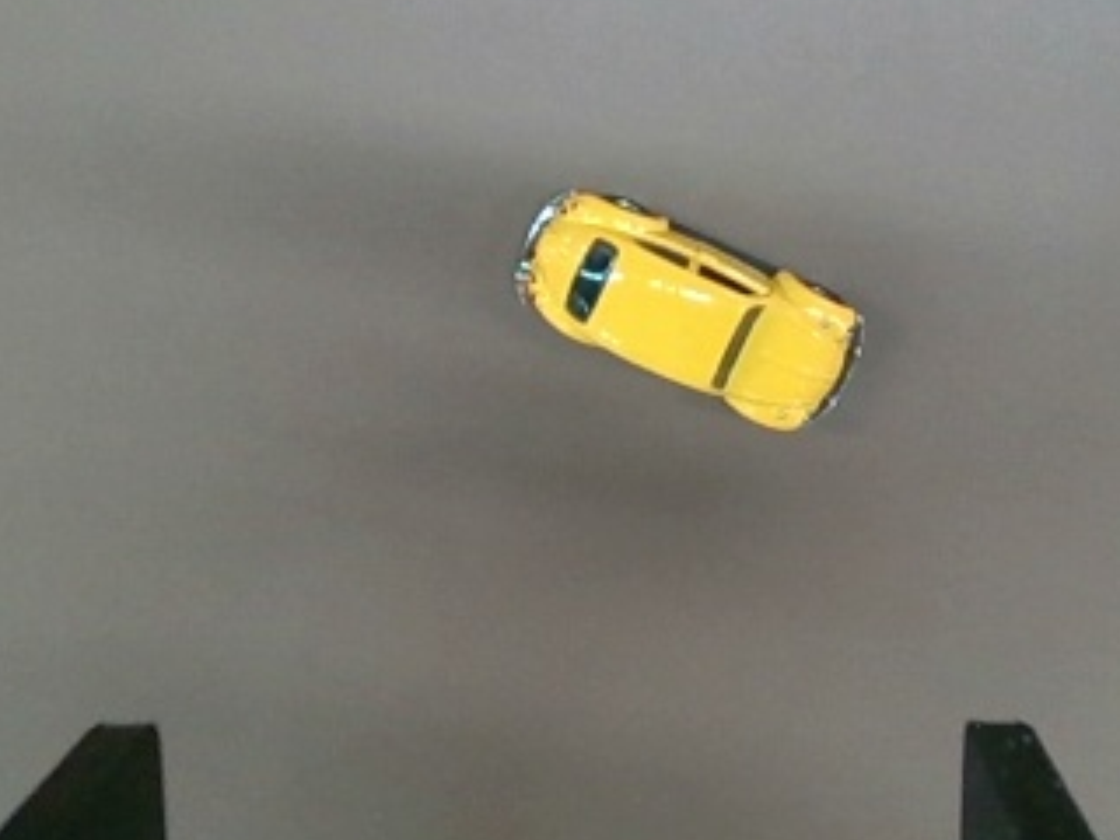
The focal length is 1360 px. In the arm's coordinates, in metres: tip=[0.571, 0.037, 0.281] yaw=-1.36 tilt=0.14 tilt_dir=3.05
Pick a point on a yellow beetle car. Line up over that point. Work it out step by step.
Yellow beetle car: at (621, 278)
Going straight down, the gripper lands at: (651, 263)
Error right in the picture ≈ -0.009 m
Error up in the picture ≈ -0.004 m
Picture right, in the arm's axes = (cos(yaw), sin(yaw)) = (cos(-1.36), sin(-1.36)) = (0.209, -0.978)
Picture up, in the arm's axes = (-sin(yaw), cos(yaw)) = (0.978, 0.209)
Move = error right · picture right + error up · picture up = -0.009 · (0.209, -0.978) + (-0.004) · (0.978, 0.209) = (-0.006, 0.008) m
Target = tip + move = (0.571, 0.037) + (-0.006, 0.008) = (0.565, 0.045) m
Length of the move = √((-0.006)² + 0.008²) = 0.010 m
Lined up before the move (within 0.02 m)? 0.010 < 0.02, so yes
